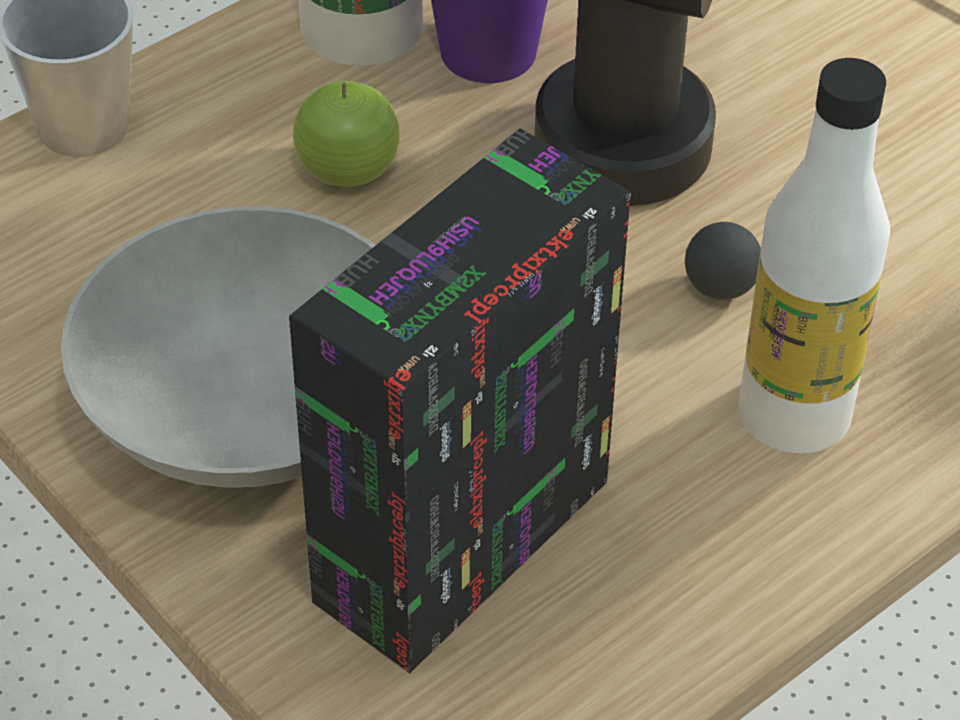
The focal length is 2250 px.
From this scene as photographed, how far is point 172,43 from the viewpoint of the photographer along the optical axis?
54.43 inches

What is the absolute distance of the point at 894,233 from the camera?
4.197 feet

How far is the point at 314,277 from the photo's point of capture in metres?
1.217

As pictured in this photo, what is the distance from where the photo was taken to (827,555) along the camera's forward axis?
1129 mm

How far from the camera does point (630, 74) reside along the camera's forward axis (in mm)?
1242

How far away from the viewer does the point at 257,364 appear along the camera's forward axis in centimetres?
120.4

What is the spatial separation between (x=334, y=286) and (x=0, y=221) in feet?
1.263

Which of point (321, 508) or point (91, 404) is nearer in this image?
point (321, 508)

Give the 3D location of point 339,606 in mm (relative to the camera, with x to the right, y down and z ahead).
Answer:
(-68, 119, 1087)

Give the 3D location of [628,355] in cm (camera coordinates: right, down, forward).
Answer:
(8.0, -0.2, 121.6)

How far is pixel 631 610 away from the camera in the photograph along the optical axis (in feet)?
3.628

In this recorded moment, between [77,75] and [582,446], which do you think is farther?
[77,75]

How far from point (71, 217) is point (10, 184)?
0.047m

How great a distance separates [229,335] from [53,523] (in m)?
1.005

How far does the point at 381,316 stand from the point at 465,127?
0.405 metres

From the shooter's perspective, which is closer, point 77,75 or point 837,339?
point 837,339

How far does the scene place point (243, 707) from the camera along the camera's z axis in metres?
1.070
